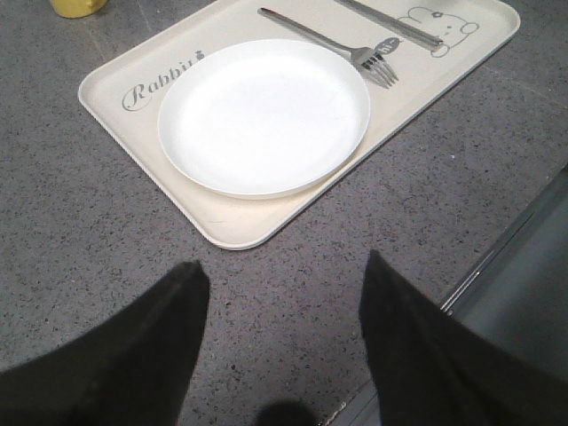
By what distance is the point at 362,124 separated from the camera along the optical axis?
1.198 ft

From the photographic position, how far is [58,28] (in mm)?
515

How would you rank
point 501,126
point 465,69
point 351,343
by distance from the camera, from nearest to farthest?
point 351,343, point 501,126, point 465,69

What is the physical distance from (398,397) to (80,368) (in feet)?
0.207

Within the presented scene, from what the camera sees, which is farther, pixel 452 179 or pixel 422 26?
pixel 422 26

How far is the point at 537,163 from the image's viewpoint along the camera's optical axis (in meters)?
0.340

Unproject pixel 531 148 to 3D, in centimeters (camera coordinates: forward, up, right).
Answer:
(34.8, 3.5, 19.6)

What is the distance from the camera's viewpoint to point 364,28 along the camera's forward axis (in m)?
0.454

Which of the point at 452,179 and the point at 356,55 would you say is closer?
the point at 452,179

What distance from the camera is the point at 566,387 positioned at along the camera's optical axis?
0.067 meters

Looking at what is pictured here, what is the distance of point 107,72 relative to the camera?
447mm

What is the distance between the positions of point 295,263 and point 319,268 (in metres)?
0.017

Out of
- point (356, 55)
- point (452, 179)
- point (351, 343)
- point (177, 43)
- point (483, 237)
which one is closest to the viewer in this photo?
point (351, 343)

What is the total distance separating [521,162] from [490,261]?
93 mm

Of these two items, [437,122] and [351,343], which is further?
[437,122]

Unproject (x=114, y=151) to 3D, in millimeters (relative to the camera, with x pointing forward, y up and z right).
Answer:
(394, 38, -153)

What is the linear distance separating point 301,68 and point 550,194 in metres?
0.239

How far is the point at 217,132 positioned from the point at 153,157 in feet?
0.196

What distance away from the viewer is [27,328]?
0.307 metres

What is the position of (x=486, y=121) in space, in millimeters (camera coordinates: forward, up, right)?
(369, 61, 170)

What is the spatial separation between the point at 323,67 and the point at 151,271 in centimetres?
24.2

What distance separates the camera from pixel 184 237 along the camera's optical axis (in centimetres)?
33.6

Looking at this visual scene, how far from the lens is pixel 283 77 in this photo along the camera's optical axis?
42.0 cm
